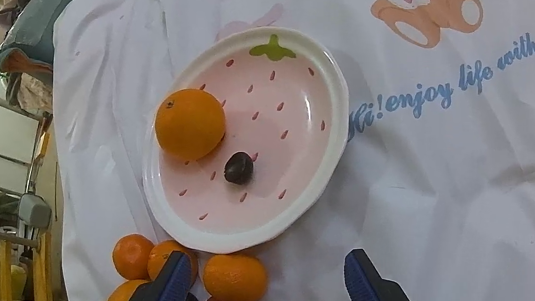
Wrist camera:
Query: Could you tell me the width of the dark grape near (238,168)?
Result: Best guess: 23 mm.
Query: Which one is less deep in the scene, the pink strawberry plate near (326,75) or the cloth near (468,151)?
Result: The cloth sits closer.
